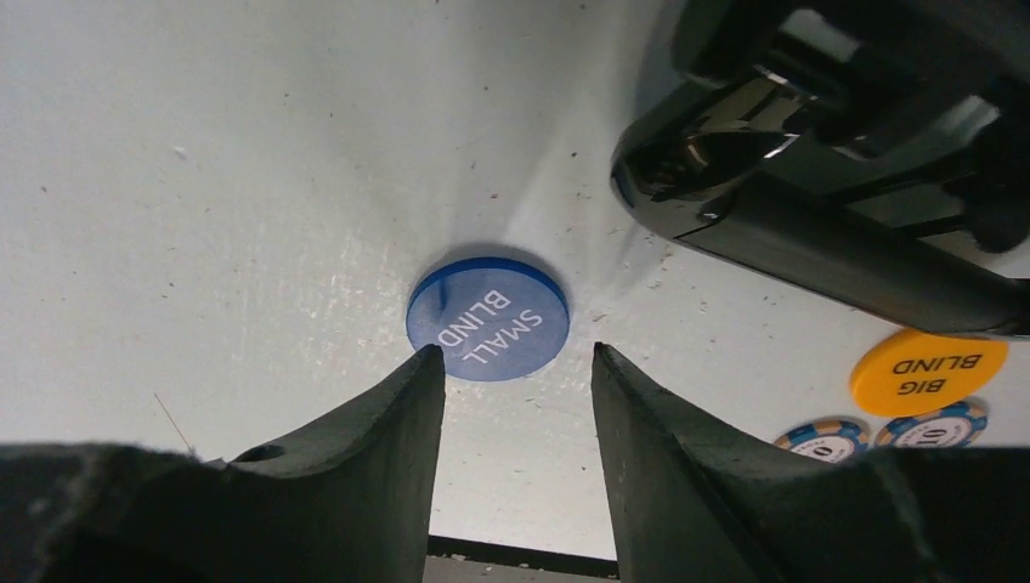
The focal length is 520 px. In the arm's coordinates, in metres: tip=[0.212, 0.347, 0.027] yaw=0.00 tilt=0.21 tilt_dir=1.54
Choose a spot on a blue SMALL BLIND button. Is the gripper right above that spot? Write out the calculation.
Blue SMALL BLIND button: pixel (487, 309)
Spot straight below the gripper: (517, 330)
Error right in the picture ≈ -0.008 m
Error up in the picture ≈ 0.008 m
Picture right, in the arm's axes = (cos(yaw), sin(yaw)) = (cos(0.00), sin(0.00)) = (1.000, 0.000)
Picture up, in the arm's axes = (-sin(yaw), cos(yaw)) = (0.000, 1.000)
Move = error right × picture right + error up × picture up = -0.008 × (1.000, 0.000) + 0.008 × (0.000, 1.000) = (-0.008, 0.008) m
Target = tip + move = (0.212, 0.347) + (-0.008, 0.008) = (0.204, 0.355) m
Length of the move = √((-0.008)² + 0.008²) = 0.011 m
Lined up (within 0.02 m)? 0.011 < 0.02, so yes
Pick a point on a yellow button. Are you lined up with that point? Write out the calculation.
Yellow button: pixel (921, 371)
Spot straight below the gripper: (517, 330)
Error right in the picture ≈ 0.140 m
Error up in the picture ≈ -0.026 m
Picture right, in the arm's axes = (cos(yaw), sin(yaw)) = (cos(0.00), sin(0.00)) = (1.000, 0.000)
Picture up, in the arm's axes = (-sin(yaw), cos(yaw)) = (0.000, 1.000)
Move = error right × picture right + error up × picture up = 0.140 × (1.000, 0.000) + (-0.026) × (0.000, 1.000) = (0.140, -0.026) m
Target = tip + move = (0.212, 0.347) + (0.140, -0.026) = (0.352, 0.321) m
Length of the move = √(0.140² + (-0.026)²) = 0.142 m
Lined up (within 0.02 m)? 0.142 ≥ 0.02, so no
